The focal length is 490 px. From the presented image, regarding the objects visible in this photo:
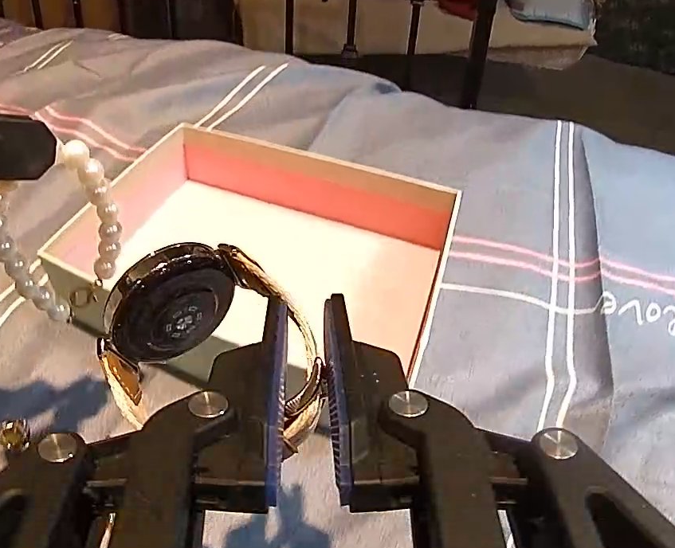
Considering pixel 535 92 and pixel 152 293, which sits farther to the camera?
pixel 535 92

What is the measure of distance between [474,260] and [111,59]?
432 millimetres

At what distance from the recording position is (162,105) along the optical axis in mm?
397

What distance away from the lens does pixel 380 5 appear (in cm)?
114.1

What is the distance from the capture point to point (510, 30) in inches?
45.52

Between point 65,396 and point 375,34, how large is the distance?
1214 millimetres

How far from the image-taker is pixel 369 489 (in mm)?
73

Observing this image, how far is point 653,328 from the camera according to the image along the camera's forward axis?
262 mm

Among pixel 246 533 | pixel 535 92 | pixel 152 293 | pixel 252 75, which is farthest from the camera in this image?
pixel 535 92

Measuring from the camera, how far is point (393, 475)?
0.074 m

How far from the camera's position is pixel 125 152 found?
0.367m

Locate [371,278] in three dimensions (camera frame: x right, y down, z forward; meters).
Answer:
(0.021, 0.003, 0.302)

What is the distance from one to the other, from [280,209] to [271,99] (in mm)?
147

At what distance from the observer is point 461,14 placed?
1.140m

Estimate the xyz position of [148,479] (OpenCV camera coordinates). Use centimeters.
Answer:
(-2.7, 3.1, 6.4)

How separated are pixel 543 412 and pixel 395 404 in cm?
18.0

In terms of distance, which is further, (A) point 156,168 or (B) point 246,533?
(A) point 156,168

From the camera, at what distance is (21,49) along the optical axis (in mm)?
486

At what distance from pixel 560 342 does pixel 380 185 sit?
0.148 m

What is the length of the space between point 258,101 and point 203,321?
335 mm

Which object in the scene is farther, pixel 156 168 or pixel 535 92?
pixel 535 92

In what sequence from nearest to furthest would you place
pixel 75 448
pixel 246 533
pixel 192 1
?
pixel 75 448 → pixel 246 533 → pixel 192 1

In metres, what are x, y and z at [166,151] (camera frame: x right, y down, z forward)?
(-0.116, -0.081, 0.313)
